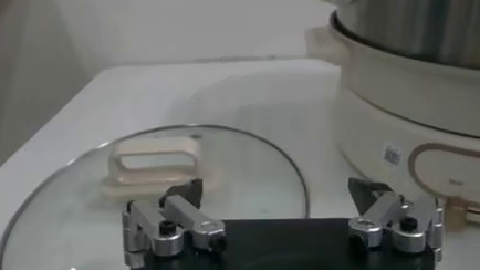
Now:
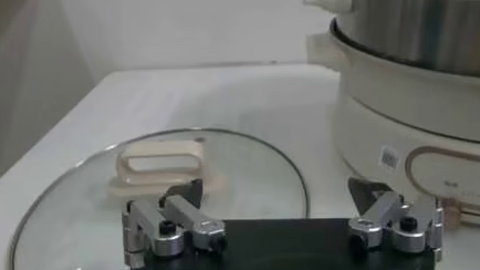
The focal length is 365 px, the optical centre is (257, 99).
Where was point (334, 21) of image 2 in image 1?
[334, 14]
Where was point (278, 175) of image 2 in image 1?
[276, 173]
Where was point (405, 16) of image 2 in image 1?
[410, 6]
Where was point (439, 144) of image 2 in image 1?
[444, 141]
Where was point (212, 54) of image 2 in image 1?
[209, 49]
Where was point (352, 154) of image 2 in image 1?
[353, 151]
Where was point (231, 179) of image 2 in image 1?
[228, 177]
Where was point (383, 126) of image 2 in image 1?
[385, 122]
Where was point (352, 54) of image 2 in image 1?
[353, 47]
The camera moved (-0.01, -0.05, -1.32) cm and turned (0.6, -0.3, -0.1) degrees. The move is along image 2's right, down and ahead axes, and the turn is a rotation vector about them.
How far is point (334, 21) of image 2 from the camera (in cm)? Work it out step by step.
Same point in image 1: (334, 14)
Lens distortion: small
Without the rotation = (334, 14) rotated by (-0.6, 0.3, 0.1) degrees = (336, 18)
Shift in y = 18 - 21 = -3 px, too small to triangulate
Depth by eye ~ 40.7 cm
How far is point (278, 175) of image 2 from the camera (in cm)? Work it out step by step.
Same point in image 1: (276, 173)
Lens distortion: small
Without the rotation = (276, 173) rotated by (-0.6, 0.3, 0.1) degrees = (278, 177)
Shift in y = 177 - 175 = 2 px, too small to triangulate
Depth by eye ~ 40.6 cm
